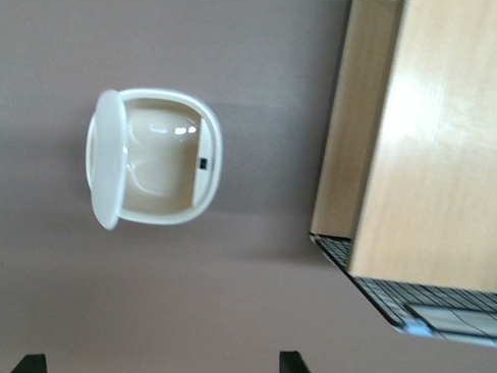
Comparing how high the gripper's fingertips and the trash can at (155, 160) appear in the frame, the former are lower.
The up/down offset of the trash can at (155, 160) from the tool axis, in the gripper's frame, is 3.0in up.
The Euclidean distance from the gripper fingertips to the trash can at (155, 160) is 15.0in.
